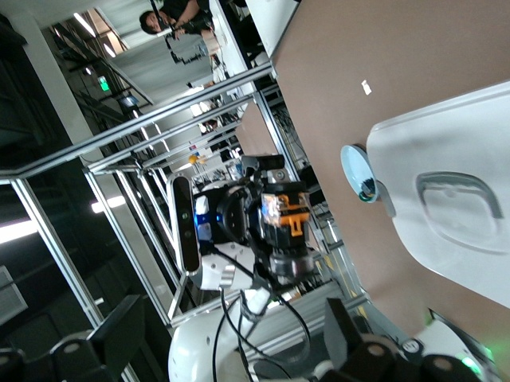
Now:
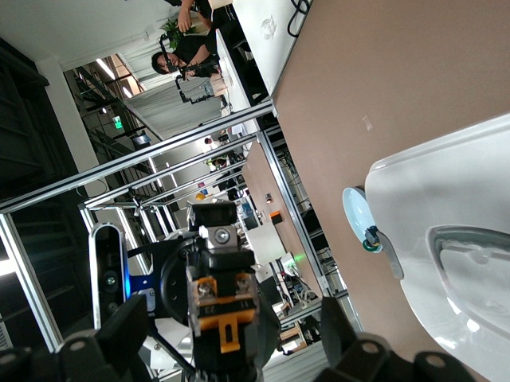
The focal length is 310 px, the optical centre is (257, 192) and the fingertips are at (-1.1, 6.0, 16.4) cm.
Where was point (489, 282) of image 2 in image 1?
[456, 210]
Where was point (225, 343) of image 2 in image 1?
[294, 231]
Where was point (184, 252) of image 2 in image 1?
[236, 194]
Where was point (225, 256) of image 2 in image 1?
[289, 184]
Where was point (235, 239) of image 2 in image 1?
[287, 177]
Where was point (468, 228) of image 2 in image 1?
[443, 172]
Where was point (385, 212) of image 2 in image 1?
[383, 163]
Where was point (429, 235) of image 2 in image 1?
[416, 179]
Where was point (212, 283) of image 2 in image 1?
[285, 198]
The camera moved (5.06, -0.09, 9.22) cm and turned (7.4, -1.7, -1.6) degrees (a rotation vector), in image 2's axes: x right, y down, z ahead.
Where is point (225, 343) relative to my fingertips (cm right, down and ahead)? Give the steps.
Same point in image 1: (294, 231)
Lens distortion: small
Without the rotation = (294, 231) rotated by (-7.4, 1.7, 1.6) degrees = (303, 274)
Shift in x = 303 - 225 = 78 px
Pixels from centre = 303 - 257 = 46 px
Depth = (focal length · move right - pixels from centre · move ahead) / shift = (310 · 5.06 - 46 · 9.22) / 78 = (1568.6 - 424.12) / 78 = 1144.48 / 78 = 14.7 cm
Right of the camera = (x - centre x) · depth / focal length = (225 - 257) · 14.7 / 310 = -1.5 cm
Down from the camera = (y - centre y) · depth / focal length = (343 - 192) · 14.7 / 310 = 7.2 cm
Offset = (right, down, depth) - fingertips = (-1.5, 7.2, 14.7) - (-1.1, 6.0, 16.4) = (-0.4, 1.2, -1.7) cm
Between the fingers? maybe
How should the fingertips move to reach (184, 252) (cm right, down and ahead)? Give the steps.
Same point in image 1: (236, 194)
Lens distortion: small
Without the rotation = (236, 194) rotated by (-7.4, 1.7, 1.6) degrees = (244, 234)
Shift in x = 244 - 184 = 60 px
Pixels from centre = 244 - 257 = -13 px
Depth = (focal length · move right - pixels from centre · move ahead) / shift = (310 · 5.06 - (-13) · 9.22) / 60 = (1568.6 - (-119.86)) / 60 = 1688.46 / 60 = 28.1 cm
Right of the camera = (x - centre x) · depth / focal length = (184 - 257) · 28.1 / 310 = -6.6 cm
Down from the camera = (y - centre y) · depth / focal length = (252 - 192) · 28.1 / 310 = 5.4 cm
Offset = (right, down, depth) - fingertips = (-6.6, 5.4, 28.1) - (-1.1, 6.0, 16.4) = (-5.5, -0.6, 11.7) cm
Between the fingers? no
